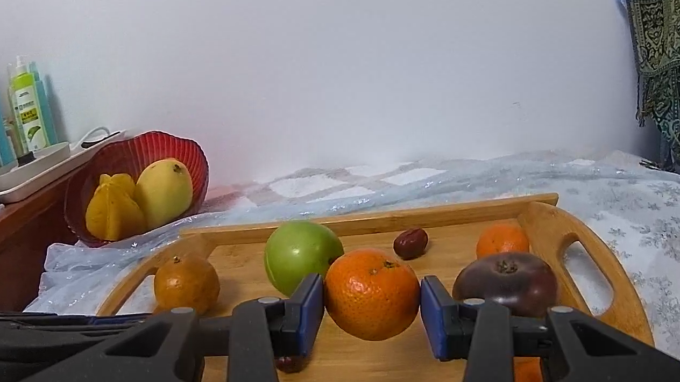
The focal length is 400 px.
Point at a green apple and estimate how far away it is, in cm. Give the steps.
Position in the image: (299, 260)
Opposite edges: (265, 270), (335, 233)
Apparent size = sqrt((335 - 265)**2 + (270 - 233)**2) = 79 px
Physical size ~ 5.6 cm
Distance = focal length * physical size / apparent size = 400 * 5.6 / 79 = 28.4 cm
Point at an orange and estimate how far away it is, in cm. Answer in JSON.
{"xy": [372, 301], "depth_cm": 13.3}
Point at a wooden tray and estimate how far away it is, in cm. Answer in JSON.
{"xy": [619, 301], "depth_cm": 19.8}
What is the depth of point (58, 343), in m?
0.091
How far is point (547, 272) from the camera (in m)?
0.212
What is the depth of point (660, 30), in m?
0.489
